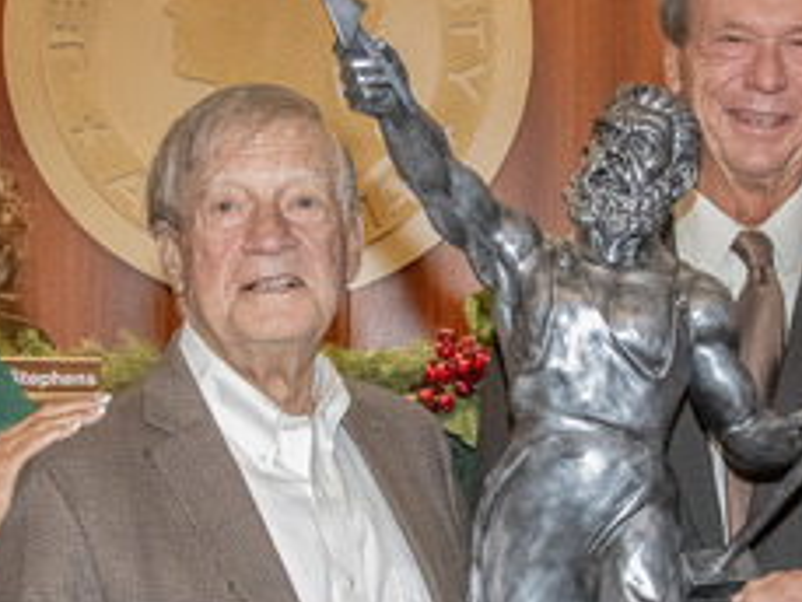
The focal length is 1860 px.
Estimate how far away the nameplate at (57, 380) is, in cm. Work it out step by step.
Endpoints: (13, 380), (101, 374)
Actual span ≈ 14.6 cm
Span in pixels = √((101 − 13)² + (380 − 374)²) = 88 px
Depth = focal length × actual span / span in pixels = 1860 × 14.6 / 88 = 308.6 cm
